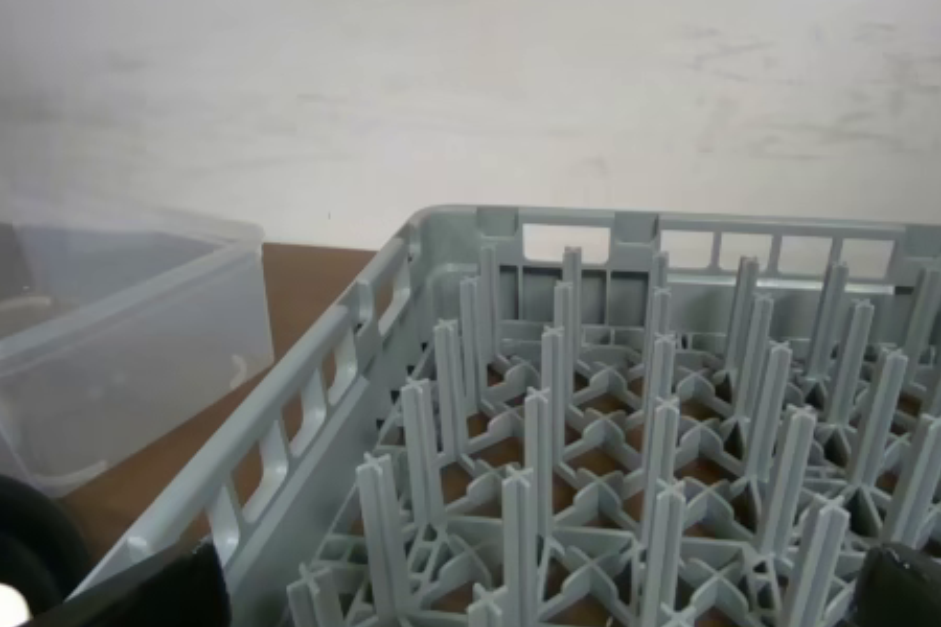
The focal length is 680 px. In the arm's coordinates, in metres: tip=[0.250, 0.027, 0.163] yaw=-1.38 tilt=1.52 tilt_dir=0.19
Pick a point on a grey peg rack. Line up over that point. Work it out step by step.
Grey peg rack: pixel (718, 433)
Going straight down, the gripper lands: below the picture
Offset right in the picture ≈ 0.098 m
Offset up in the picture ≈ 0.246 m
Picture right, in the arm's axes = (cos(yaw), sin(yaw)) = (cos(-1.38), sin(-1.38)) = (0.190, -0.982)
Picture up, in the arm's axes = (-sin(yaw), cos(yaw)) = (0.982, 0.190)
Move = offset right × picture right + offset up × picture up = 0.098 × (0.190, -0.982) + 0.246 × (0.982, 0.190) = (0.260, -0.049) m
New position = tip + move = (0.250, 0.027) + (0.260, -0.049) = (0.510, -0.022) m
Distance to move = √(0.260² + (-0.049)²) = 0.265 m
Lined up before the move (within 0.02 m)? 0.265 ≥ 0.02, so no
